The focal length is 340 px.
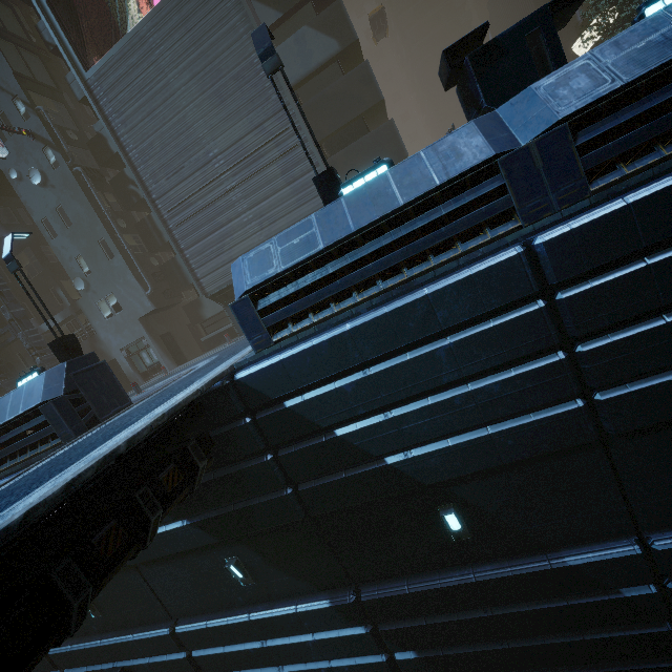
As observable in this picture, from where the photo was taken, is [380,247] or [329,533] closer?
[380,247]

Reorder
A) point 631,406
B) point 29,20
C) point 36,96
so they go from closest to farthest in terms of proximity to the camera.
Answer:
1. point 631,406
2. point 36,96
3. point 29,20

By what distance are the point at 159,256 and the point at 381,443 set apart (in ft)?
86.2

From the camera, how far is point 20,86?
63.7ft

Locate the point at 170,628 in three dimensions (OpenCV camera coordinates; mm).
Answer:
(-4841, 8560, 9836)

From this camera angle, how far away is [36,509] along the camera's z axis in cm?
344

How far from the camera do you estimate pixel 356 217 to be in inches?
244

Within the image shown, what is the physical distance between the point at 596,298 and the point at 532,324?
95 centimetres

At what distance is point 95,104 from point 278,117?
32.6 feet

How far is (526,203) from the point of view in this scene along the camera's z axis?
212 inches

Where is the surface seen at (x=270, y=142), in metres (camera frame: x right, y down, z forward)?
(-3.13, -9.24, 16.03)

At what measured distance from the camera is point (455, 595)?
7.27 metres

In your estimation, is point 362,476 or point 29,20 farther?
point 29,20

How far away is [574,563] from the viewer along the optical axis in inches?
255

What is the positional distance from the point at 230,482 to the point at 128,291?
61.8 ft

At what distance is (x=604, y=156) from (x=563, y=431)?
440 centimetres

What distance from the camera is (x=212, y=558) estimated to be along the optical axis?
8812 mm

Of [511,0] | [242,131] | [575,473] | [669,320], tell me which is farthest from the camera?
[511,0]

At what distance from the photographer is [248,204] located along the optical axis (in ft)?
55.9

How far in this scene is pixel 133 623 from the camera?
33.9 feet

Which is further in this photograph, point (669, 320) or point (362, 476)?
point (362, 476)

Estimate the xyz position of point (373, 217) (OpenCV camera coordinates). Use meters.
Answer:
(0.67, -2.12, 6.04)

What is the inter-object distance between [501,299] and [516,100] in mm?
3389
